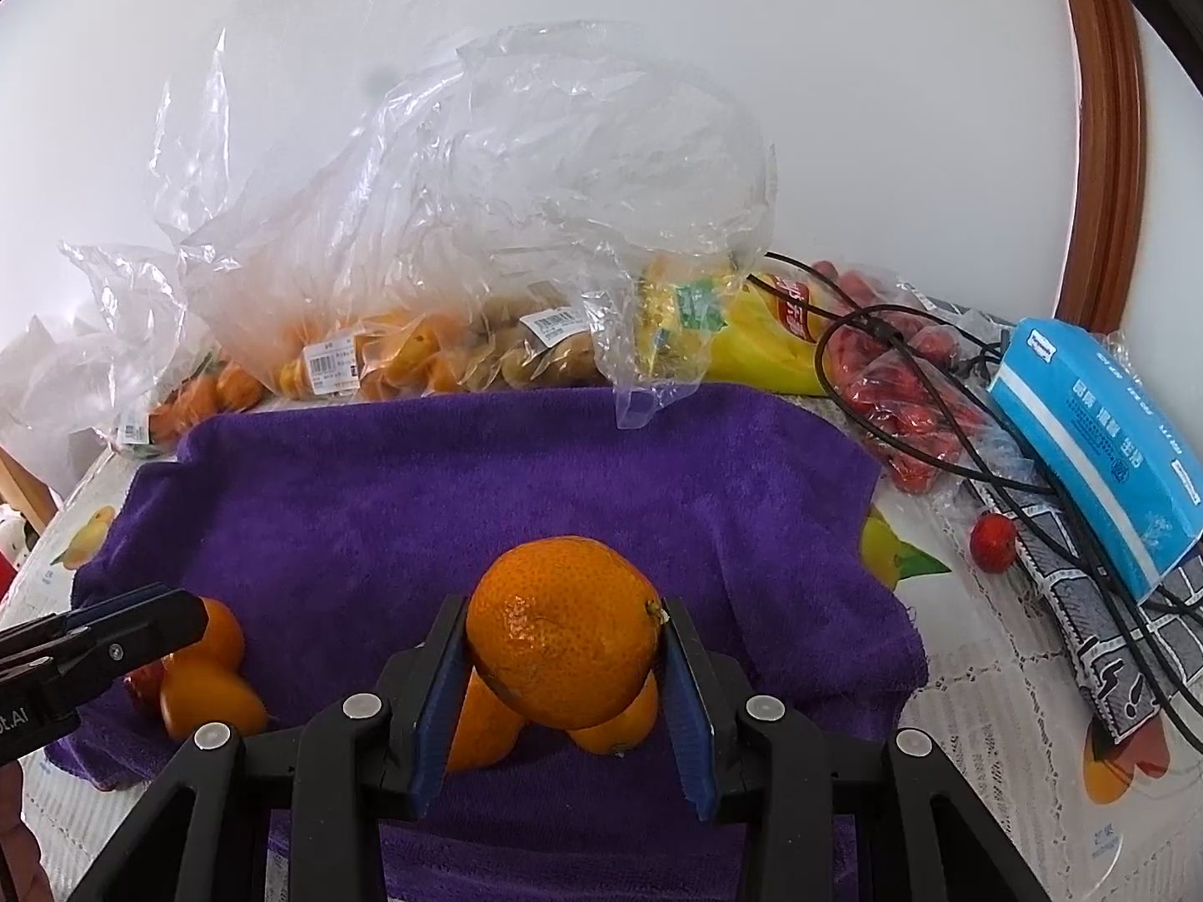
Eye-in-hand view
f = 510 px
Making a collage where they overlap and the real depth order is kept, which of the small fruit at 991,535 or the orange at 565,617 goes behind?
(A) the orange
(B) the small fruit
B
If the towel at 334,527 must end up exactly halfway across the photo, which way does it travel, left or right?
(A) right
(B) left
A
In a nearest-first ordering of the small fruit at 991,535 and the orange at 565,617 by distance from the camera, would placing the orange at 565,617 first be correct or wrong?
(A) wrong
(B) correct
B
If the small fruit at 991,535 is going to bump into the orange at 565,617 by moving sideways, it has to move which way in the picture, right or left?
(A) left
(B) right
A
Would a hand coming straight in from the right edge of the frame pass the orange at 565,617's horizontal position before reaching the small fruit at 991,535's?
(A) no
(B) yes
A
